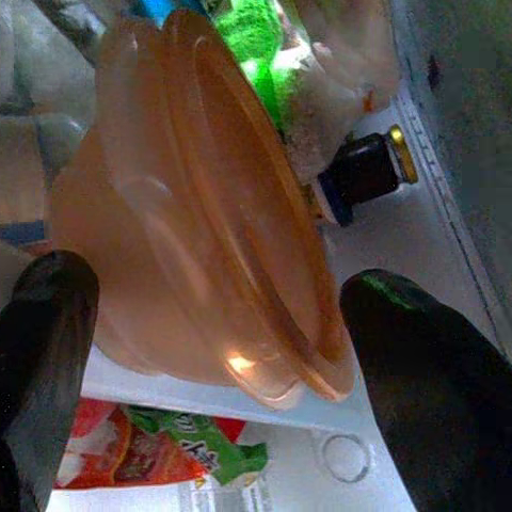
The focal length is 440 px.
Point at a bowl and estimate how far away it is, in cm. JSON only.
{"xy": [200, 225], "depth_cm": 8.0}
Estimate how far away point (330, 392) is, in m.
0.11
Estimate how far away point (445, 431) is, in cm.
6.7
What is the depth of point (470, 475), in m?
0.06
